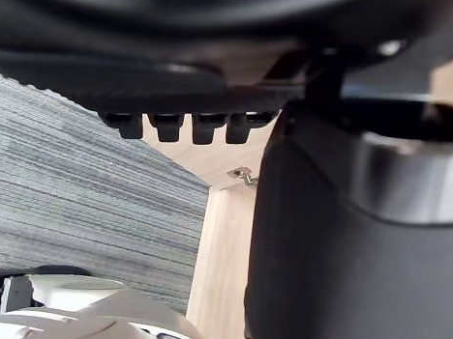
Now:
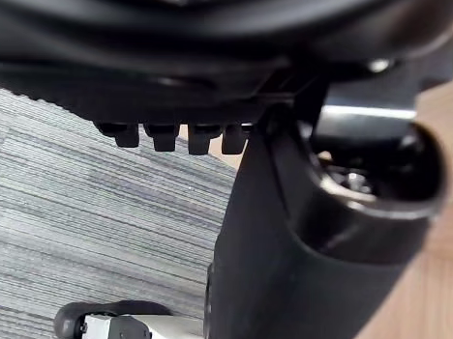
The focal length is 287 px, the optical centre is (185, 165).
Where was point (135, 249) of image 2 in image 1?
[56, 218]
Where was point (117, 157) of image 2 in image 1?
[38, 131]
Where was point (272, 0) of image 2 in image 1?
moved
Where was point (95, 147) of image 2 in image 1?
[15, 120]
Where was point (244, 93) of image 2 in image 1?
on the gripper
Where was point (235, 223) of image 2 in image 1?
on the gripper
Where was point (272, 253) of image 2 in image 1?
on the gripper
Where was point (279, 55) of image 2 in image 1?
on the gripper
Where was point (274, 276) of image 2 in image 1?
on the gripper
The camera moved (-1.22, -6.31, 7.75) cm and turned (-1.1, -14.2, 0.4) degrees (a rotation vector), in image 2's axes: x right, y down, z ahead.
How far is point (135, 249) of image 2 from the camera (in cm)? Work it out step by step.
In image 1: (56, 218)
Lens distortion: small
Corrected for the turn = (56, 218) rotated by (1.1, 14.2, -0.4) degrees = (135, 209)
Parallax in y = 209 - 249 = -40 px
Pixels from centre = 209 - 165 = 44 px
Depth = (focal length * move down - pixels from centre * move ahead) / parallax = (287 * (-6.31) - 44 * 7.75) / (-40) = (-1810.97 - 341) / (-40) = -2151.97 / (-40) = 53.8 cm
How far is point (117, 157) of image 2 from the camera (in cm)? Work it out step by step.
In image 1: (38, 131)
Lens distortion: small
Corrected for the turn = (38, 131) rotated by (1.1, 14.2, -0.4) degrees = (119, 129)
Parallax in y = 129 - 157 = -28 px
Pixels from centre = 129 - 165 = -36 px
Depth = (focal length * move down - pixels from centre * move ahead) / parallax = (287 * (-6.31) - (-36) * 7.75) / (-28) = (-1810.97 - (-279)) / (-28) = -1531.97 / (-28) = 54.7 cm
